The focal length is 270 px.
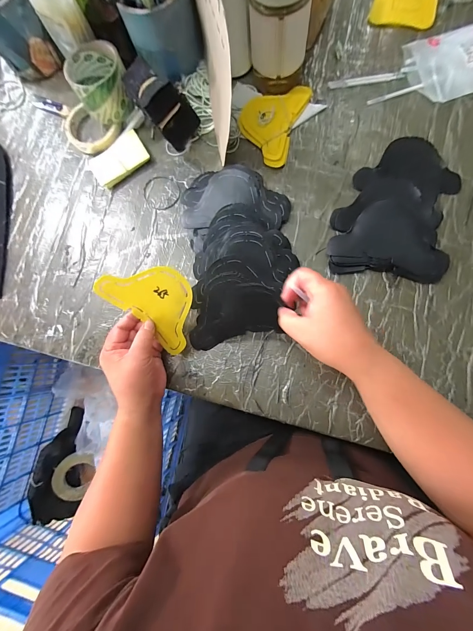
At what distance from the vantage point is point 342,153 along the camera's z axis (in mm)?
408

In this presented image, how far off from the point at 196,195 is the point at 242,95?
0.196 m

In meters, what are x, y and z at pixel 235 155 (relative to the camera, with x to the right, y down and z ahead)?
(-0.002, -0.262, 0.436)

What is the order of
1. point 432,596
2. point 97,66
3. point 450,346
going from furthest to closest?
point 97,66 > point 450,346 > point 432,596

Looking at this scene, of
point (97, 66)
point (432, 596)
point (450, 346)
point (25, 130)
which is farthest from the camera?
point (25, 130)

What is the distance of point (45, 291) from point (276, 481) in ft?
1.419

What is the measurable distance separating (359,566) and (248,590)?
0.273 ft

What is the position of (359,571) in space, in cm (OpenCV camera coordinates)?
(8.9, 18.4, 19.1)

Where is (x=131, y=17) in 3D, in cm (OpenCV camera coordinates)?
(-14.8, -42.0, 37.5)

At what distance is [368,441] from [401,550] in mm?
151

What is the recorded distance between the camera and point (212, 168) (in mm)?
431

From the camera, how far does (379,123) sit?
406 mm

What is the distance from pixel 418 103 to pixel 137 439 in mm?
621

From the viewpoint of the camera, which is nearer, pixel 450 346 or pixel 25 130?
pixel 450 346

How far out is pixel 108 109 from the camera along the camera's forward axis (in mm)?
419

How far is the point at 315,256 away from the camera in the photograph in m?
0.391

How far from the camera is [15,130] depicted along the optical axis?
0.485 metres

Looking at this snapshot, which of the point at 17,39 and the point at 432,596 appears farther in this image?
the point at 17,39

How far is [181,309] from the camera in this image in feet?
1.143

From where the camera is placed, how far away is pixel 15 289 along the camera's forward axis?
43.3 cm

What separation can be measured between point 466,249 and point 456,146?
0.156m

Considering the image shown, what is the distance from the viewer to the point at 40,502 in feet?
2.454

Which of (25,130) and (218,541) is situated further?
(25,130)
